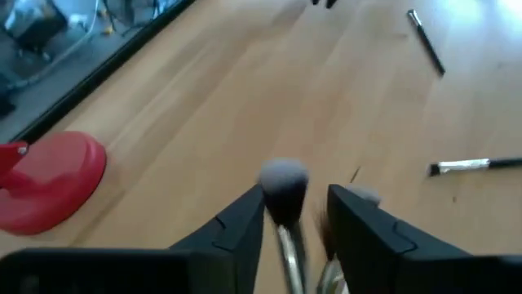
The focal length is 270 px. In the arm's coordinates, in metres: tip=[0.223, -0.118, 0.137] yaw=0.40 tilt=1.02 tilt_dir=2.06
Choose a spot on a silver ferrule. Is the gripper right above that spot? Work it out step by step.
Silver ferrule: at (449, 167)
Where the gripper would land: (302, 280)
Offset right in the image ≈ 0.154 m
Offset up in the image ≈ 0.095 m
Image right, in the arm's axes = (cos(yaw), sin(yaw)) = (cos(0.40), sin(0.40)) = (0.921, 0.389)
Image up, in the arm's axes = (-sin(yaw), cos(yaw)) = (-0.389, 0.921)
Move = offset right × image right + offset up × image up = 0.154 × (0.921, 0.389) + 0.095 × (-0.389, 0.921) = (0.105, 0.147) m
Target = tip + move = (0.223, -0.118) + (0.105, 0.147) = (0.328, 0.029) m
Distance to move = √(0.105² + 0.147²) = 0.181 m
Lined up (within 0.02 m)? 0.181 ≥ 0.02, so no
